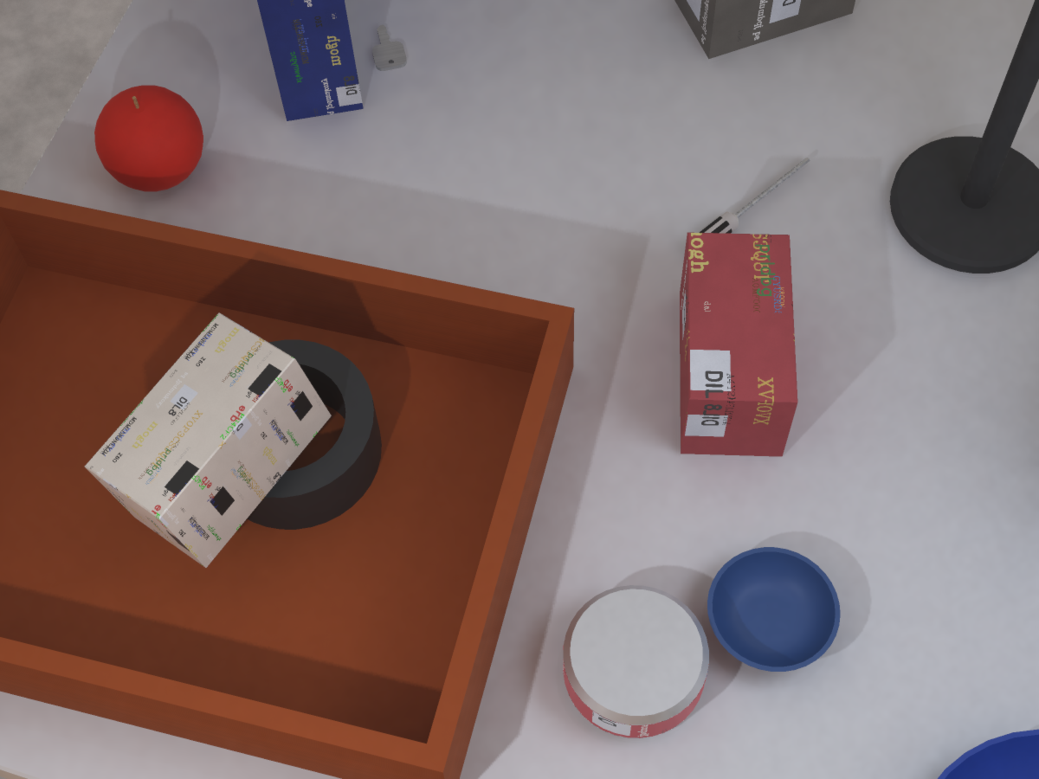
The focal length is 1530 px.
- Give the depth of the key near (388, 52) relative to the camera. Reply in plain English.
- I'd estimate 115.5cm.
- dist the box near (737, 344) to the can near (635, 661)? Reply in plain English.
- The distance is about 20.4cm.
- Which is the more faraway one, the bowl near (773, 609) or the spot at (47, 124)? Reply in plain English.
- I'd go with the spot at (47, 124).
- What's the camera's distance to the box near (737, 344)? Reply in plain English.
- About 94.2cm.
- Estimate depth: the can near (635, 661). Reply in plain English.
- Close to 88.7cm.
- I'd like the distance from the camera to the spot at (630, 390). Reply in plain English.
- About 101.3cm from the camera.
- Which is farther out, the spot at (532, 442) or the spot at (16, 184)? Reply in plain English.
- The spot at (16, 184), I'd say.
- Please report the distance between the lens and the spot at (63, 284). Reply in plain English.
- Its depth is about 106.1cm.
